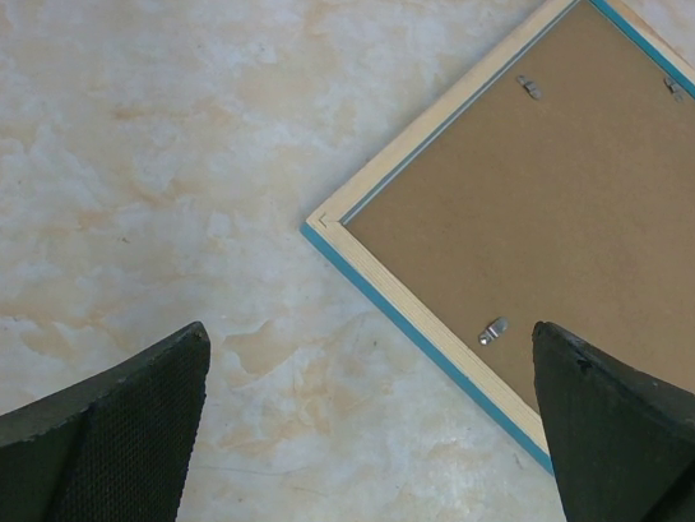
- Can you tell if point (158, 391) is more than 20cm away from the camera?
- No
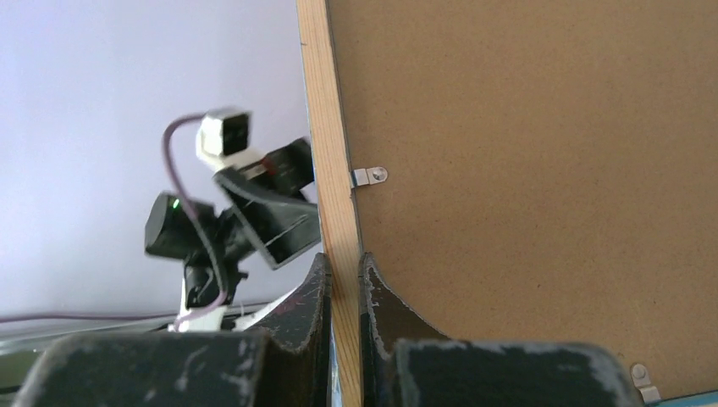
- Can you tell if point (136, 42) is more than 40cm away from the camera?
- Yes
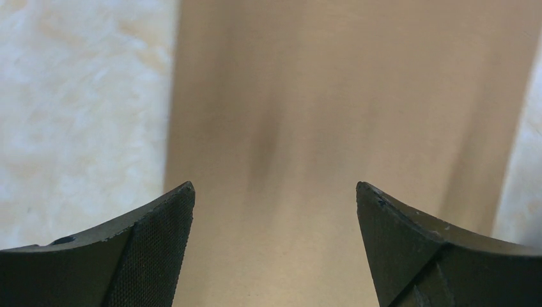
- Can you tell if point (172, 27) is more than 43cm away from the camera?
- No
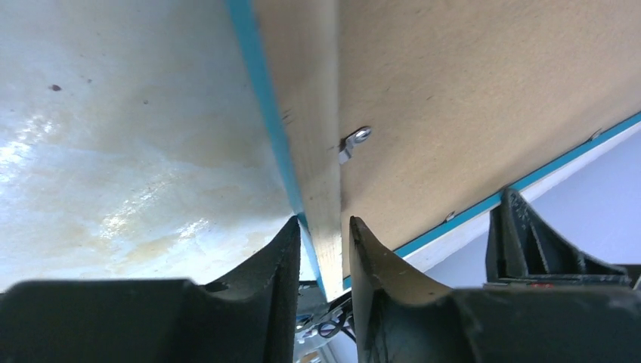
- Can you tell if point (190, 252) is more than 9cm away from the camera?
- Yes
